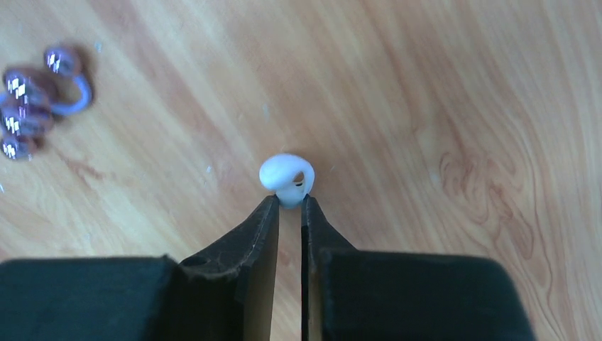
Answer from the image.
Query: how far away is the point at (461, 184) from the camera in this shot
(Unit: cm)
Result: Roughly 15.0 cm from the viewpoint.
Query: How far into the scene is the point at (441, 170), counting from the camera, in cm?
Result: It's roughly 14.7 cm from the lens.
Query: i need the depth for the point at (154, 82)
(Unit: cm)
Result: About 13.3 cm.
